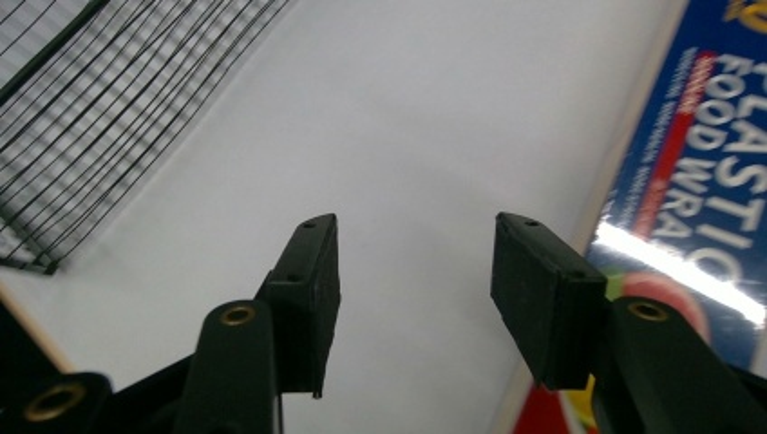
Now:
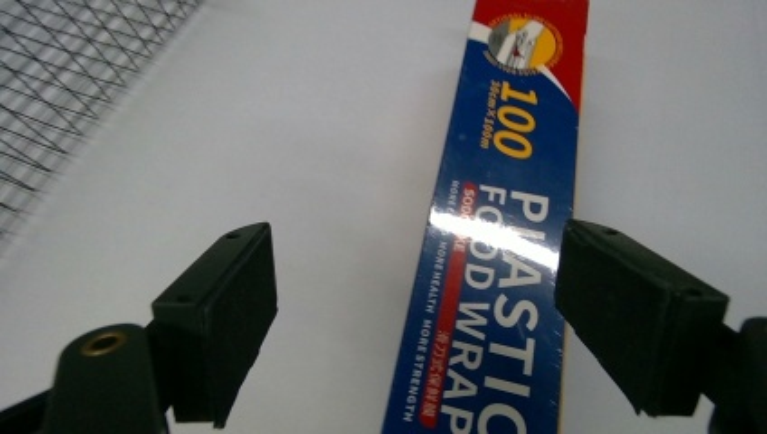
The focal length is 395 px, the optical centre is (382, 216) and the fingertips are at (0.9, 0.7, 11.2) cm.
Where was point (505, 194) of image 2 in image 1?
[750, 65]
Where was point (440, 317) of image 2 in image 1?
[657, 167]
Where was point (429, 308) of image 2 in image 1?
[650, 156]
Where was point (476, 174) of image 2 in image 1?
[719, 41]
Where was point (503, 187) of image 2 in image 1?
[749, 57]
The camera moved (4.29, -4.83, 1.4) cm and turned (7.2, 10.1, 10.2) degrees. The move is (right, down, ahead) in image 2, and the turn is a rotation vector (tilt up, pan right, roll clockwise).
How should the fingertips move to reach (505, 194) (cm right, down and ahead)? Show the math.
Same point in image 1: (750, 65)
Lens distortion: small
With the camera's turn undone = (750, 65) rotated by (-7.2, -10.1, -10.2) degrees = (604, 88)
Disparity in y = 88 - 194 = -106 px
Pixels from centre = 88 - 216 = -128 px
Depth = (focal length * move down - pixels from centre * move ahead) / disparity = (395 * (-4.83) - (-128) * 1.4) / (-106) = (-1907.85 - (-179.2)) / (-106) = -1728.65 / (-106) = 16.3 cm
Right of the camera = (x - centre x) * depth / focal length = (505 - 382) * 16.3 / 395 = 5.1 cm
Down from the camera = (y - centre y) * depth / focal length = (194 - 216) * 16.3 / 395 = -0.9 cm
From the fingertips = (right, down, depth) - fingertips = (5.1, -0.9, 16.3) - (0.9, 0.7, 11.2) = (4.2, -1.6, 5.1) cm
Between the fingers? no
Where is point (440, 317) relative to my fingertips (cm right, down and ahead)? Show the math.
Same point in image 1: (657, 167)
Lens distortion: small
With the camera's turn undone = (657, 167) rotated by (-7.2, -10.1, -10.2) degrees = (554, 182)
Disparity in y = 182 - 317 = -135 px
Pixels from centre = 182 - 216 = -34 px
Depth = (focal length * move down - pixels from centre * move ahead) / disparity = (395 * (-4.83) - (-34) * 1.4) / (-135) = (-1907.85 - (-47.6)) / (-135) = -1860.25 / (-135) = 13.8 cm
Right of the camera = (x - centre x) * depth / focal length = (440 - 382) * 13.8 / 395 = 2.0 cm
Down from the camera = (y - centre y) * depth / focal length = (317 - 216) * 13.8 / 395 = 3.5 cm
From the fingertips = (right, down, depth) - fingertips = (2.0, 3.5, 13.8) - (0.9, 0.7, 11.2) = (1.1, 2.8, 2.6) cm
Between the fingers? no
